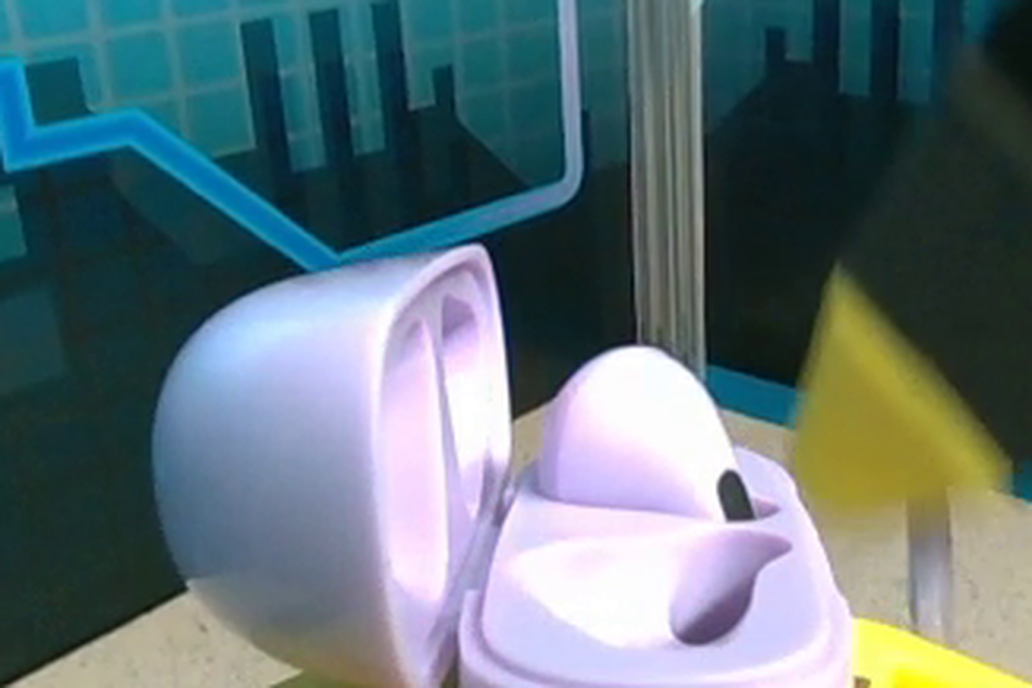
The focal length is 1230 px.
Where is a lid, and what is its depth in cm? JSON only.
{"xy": [332, 427], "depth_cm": 5.8}
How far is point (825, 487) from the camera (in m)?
0.187
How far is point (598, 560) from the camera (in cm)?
6.8
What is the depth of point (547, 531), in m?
0.071
